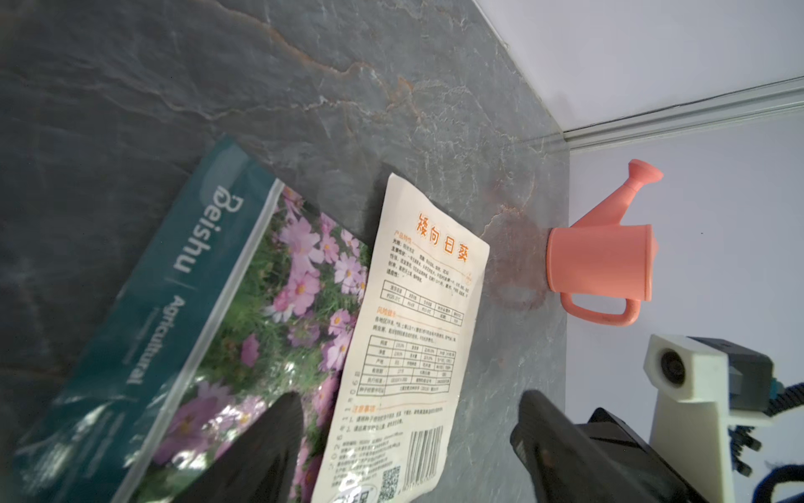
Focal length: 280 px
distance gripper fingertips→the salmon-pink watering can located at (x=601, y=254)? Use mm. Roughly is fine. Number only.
386
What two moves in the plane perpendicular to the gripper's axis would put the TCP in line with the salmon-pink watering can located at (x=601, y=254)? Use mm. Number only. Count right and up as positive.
(261, -89)
